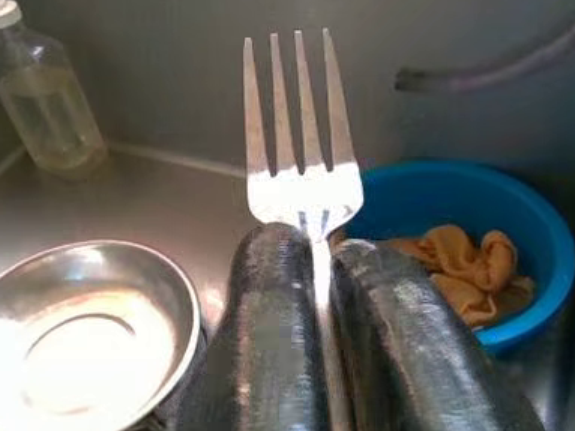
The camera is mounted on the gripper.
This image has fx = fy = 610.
does the camera sit more than 0.9 metres from pixel 394,59 -> no
Please tell me the depth of pixel 131,248 as seen from the camera. Give it in metres. Tell me briefly. -> 0.440 metres or so.
Camera distance of pixel 341,186? Give it in metres. Tell me briefly. -> Roughly 0.120 metres.
Pixel 386,274 — depth? Give it in metres. Tell me briefly. -> Looks like 0.079 metres.
How far is pixel 574,86 from me, looking through this camera? Give it in metres. Tell me briefly. -> Around 0.351 metres.
what is distance of pixel 101,105 to the camera
Give it in metres. Tell me briefly. -> The depth is 0.558 metres.
So how far away from us is pixel 239,377 in this picture? Give it in metres. Tell me briefly. -> Estimated at 0.061 metres.
